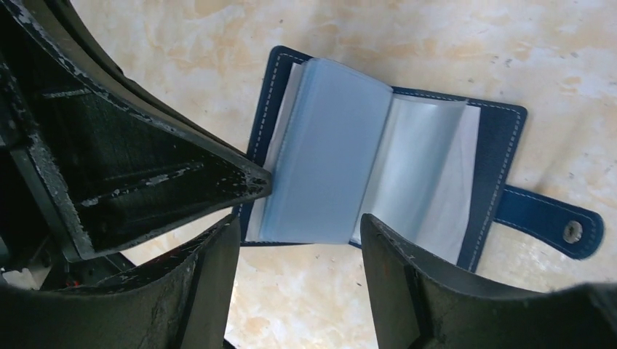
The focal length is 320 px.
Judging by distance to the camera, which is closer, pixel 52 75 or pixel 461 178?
pixel 52 75

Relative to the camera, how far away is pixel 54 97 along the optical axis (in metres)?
0.10

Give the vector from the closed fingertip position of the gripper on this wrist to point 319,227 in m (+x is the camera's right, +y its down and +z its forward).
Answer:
(0.010, 0.008, 0.027)

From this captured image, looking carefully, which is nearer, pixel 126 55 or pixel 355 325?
pixel 355 325

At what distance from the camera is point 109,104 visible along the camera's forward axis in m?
0.11

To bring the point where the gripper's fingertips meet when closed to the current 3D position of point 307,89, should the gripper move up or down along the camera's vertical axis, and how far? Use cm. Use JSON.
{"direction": "up", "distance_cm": 6.1}

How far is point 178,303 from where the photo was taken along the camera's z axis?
7.6cm

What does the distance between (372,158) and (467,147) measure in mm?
52

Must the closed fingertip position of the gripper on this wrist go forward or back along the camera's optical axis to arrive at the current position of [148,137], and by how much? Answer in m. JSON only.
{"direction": "back", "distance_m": 0.026}

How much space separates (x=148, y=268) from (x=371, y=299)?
0.274ft

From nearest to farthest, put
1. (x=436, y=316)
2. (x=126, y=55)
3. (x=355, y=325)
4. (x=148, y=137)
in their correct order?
(x=436, y=316)
(x=148, y=137)
(x=355, y=325)
(x=126, y=55)

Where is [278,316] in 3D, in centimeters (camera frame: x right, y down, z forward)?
(-2.3, 10.6, 23.6)

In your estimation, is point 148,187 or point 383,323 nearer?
point 383,323

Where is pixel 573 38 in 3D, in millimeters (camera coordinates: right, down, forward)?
(132, -69, 155)

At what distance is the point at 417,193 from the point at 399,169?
16 millimetres

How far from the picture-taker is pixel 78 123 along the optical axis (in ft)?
0.37

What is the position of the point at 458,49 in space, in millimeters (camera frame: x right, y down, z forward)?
(84, -72, 176)

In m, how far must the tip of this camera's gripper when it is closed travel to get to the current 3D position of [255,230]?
0.03

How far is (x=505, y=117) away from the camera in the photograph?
6.52 inches

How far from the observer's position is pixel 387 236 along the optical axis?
4.40 inches

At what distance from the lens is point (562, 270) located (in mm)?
164

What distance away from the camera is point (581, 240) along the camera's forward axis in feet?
0.49

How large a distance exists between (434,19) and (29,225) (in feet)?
0.70

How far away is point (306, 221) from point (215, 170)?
5.7 cm

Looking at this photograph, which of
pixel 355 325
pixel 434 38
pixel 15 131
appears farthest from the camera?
pixel 355 325

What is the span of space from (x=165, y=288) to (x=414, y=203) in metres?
0.14

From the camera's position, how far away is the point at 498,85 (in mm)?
169
